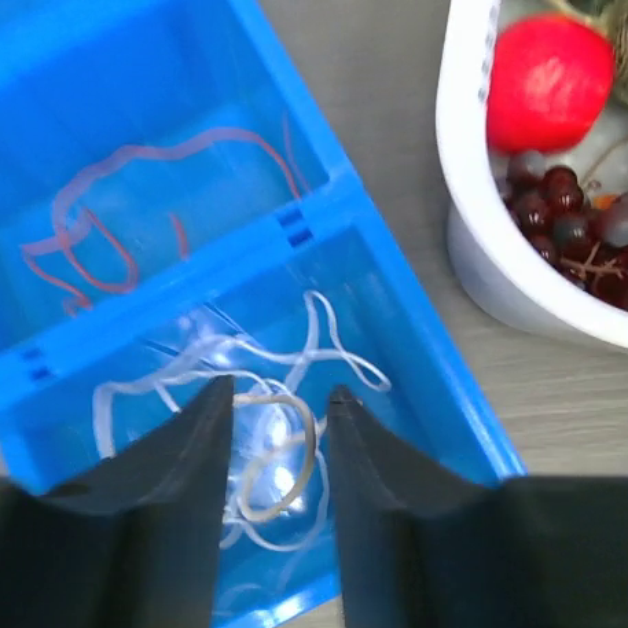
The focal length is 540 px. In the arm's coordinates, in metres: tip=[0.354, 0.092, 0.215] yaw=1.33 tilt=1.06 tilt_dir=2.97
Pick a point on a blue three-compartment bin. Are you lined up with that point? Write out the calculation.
Blue three-compartment bin: pixel (0, 96)
Spot straight below the gripper: (319, 414)
Offset right in the image: about -0.161 m
Offset up in the image: about 0.159 m
Image right, in the arm's axes = (cos(yaw), sin(yaw)) = (cos(1.33), sin(1.33)) = (0.238, 0.971)
Image up, in the arm's axes = (-sin(yaw), cos(yaw)) = (-0.971, 0.238)
Move = offset right * image right + offset up * image up = -0.161 * (0.238, 0.971) + 0.159 * (-0.971, 0.238) = (-0.193, -0.118) m
New position = tip + move = (0.354, 0.092) + (-0.193, -0.118) = (0.161, -0.026) m
Distance to move = sqrt((-0.193)^2 + (-0.118)^2) = 0.226 m
Lined up (within 0.02 m)? 0.226 >= 0.02, so no
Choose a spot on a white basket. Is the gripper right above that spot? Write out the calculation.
White basket: pixel (513, 285)
Spot straight below the gripper: (319, 414)
Offset right in the image: about 0.081 m
Offset up in the image: about 0.045 m
Image right, in the arm's axes = (cos(yaw), sin(yaw)) = (cos(1.33), sin(1.33)) = (0.238, 0.971)
Image up, in the arm's axes = (-sin(yaw), cos(yaw)) = (-0.971, 0.238)
Move = offset right * image right + offset up * image up = 0.081 * (0.238, 0.971) + 0.045 * (-0.971, 0.238) = (-0.024, 0.089) m
New position = tip + move = (0.354, 0.092) + (-0.024, 0.089) = (0.330, 0.181) m
Distance to move = sqrt((-0.024)^2 + 0.089^2) = 0.092 m
Lined up (within 0.02 m)? 0.092 >= 0.02, so no
